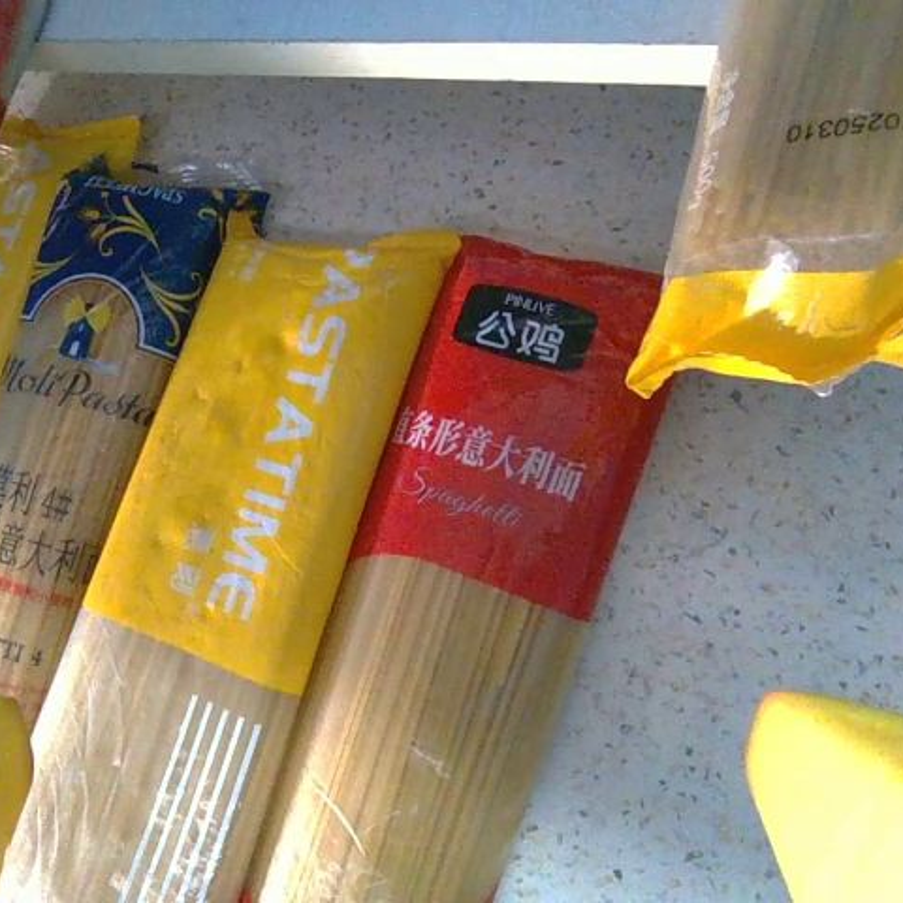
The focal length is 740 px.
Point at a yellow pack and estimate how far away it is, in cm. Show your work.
Position in the image: (232, 535)
Edges: (192, 651), (333, 250)
Apparent span = sqrt((333 - 192)^2 + (651 - 250)^2) = 425 px
Physical span ≈ 13.8 cm
Distance from the camera = focal length * physical span / apparent span = 740 * 13.8 / 425 = 24.0 cm
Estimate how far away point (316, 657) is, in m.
0.23
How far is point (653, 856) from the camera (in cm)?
20.9
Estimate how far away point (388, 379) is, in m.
0.23
